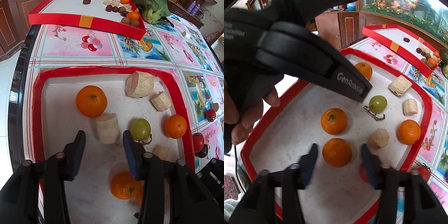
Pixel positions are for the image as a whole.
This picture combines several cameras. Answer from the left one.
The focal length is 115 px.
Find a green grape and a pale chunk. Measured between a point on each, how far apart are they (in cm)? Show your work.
Green grape: at (140, 129), depth ≈ 12.6 cm
Pale chunk: at (107, 128), depth ≈ 12.5 cm
Offset across the image ≈ 3.9 cm
Depth offset = 12.6 - 12.5 = 0.1 cm
Total distance = √(offset across the image² + depth offset²) = √(3.9² + 0.1²) = 3.9 cm
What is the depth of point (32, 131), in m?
0.093
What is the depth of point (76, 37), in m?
0.193
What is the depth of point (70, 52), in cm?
17.5
